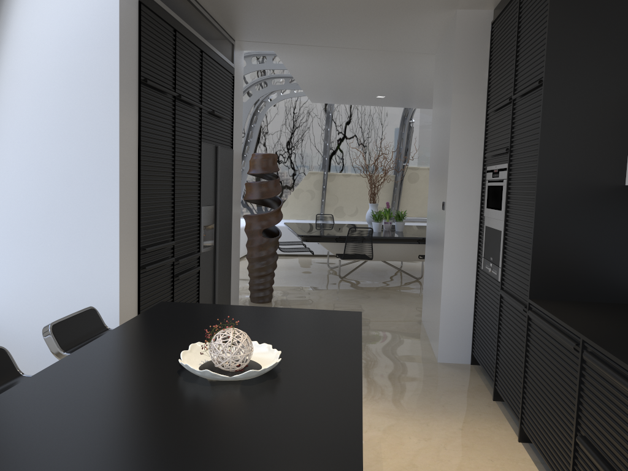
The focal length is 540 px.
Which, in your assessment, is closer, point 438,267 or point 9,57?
point 9,57

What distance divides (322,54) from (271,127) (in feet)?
16.0

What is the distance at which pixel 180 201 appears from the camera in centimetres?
418

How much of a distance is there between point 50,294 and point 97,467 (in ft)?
7.97

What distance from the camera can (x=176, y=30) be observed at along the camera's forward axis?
3.97 m

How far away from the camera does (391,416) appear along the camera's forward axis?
3.49 meters

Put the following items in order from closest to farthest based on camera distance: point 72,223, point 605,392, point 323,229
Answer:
point 605,392 → point 72,223 → point 323,229

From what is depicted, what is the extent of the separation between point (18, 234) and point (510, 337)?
3108 mm

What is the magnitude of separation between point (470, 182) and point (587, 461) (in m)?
2.60

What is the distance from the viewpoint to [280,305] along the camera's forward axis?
658 centimetres

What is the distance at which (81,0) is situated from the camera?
3.11m

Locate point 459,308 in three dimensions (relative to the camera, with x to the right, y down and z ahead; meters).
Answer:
(1.22, 0.62, 4.57)

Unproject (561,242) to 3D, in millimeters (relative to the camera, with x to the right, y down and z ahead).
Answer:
(1397, 40, 3070)

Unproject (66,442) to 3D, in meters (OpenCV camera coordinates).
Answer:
(-0.57, 0.48, 1.25)

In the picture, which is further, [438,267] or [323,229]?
[323,229]

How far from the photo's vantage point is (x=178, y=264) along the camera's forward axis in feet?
13.8

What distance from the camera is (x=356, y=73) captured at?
693 centimetres

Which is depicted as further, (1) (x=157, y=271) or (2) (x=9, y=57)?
(1) (x=157, y=271)

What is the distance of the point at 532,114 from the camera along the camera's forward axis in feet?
10.6

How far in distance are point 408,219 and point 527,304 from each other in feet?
28.3

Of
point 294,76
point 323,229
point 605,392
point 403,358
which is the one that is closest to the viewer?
point 605,392

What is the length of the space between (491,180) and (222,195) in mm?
2525

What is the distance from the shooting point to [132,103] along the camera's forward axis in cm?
331
